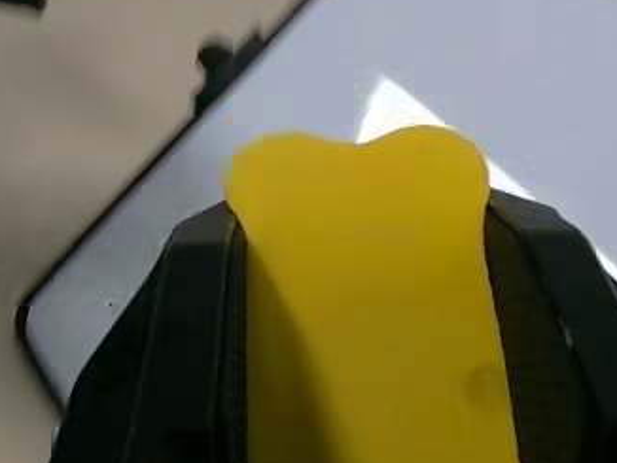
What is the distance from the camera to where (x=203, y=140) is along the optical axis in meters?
0.23

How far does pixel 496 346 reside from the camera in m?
0.09

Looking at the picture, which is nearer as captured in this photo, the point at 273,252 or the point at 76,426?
the point at 76,426

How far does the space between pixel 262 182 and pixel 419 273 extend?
0.074 feet

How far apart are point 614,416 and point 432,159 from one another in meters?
0.04

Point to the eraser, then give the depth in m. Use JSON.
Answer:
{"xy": [379, 346], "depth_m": 0.088}

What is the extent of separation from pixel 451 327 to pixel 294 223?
22 millimetres

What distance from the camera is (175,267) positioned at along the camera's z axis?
0.08m

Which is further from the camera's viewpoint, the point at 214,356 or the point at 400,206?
the point at 400,206

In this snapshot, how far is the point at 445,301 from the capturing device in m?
0.09

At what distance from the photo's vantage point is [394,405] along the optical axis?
86 millimetres

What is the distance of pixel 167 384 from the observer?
65mm

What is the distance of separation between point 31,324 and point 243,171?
6.40 inches

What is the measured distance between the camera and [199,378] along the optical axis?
66 millimetres

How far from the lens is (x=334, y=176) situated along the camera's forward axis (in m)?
0.10

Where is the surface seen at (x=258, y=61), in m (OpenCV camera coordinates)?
(-0.016, -0.055, 0.238)

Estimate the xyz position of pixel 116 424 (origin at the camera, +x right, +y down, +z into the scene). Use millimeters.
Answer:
(-16, 16, 64)
